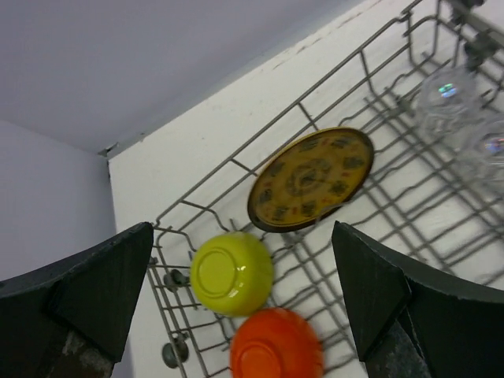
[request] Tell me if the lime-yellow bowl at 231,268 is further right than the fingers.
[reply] No.
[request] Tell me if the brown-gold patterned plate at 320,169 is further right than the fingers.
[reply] Yes.
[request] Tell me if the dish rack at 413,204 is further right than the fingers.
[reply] Yes.
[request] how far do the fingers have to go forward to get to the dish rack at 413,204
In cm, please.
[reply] 13.5
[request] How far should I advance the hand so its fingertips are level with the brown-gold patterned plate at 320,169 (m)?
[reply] 0.156
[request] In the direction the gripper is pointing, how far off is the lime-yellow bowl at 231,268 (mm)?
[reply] 93
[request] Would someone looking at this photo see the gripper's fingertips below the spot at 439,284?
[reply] No.
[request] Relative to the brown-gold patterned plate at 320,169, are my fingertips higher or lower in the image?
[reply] Lower.
